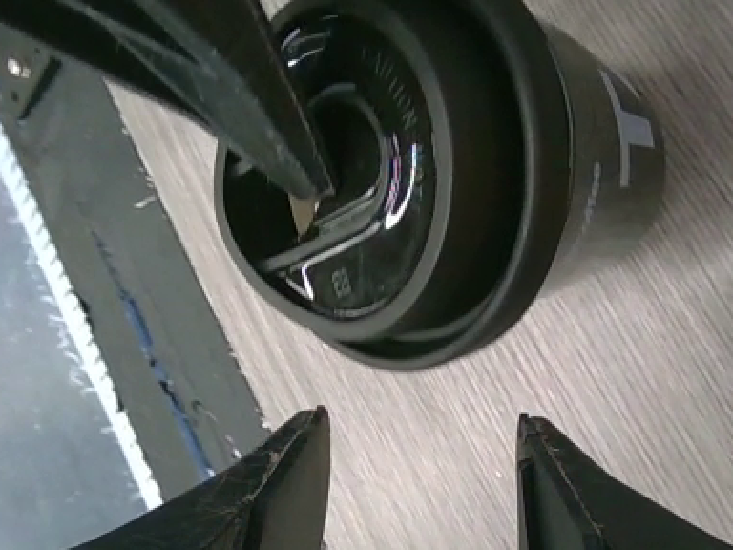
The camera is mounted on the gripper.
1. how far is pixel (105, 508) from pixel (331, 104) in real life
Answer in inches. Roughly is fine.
15 inches
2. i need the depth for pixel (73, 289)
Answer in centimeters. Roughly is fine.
45 centimeters
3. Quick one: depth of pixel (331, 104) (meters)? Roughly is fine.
0.15 meters
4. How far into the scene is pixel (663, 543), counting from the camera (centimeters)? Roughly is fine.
8 centimeters
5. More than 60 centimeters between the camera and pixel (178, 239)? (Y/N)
N
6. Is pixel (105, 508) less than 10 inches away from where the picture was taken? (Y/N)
N
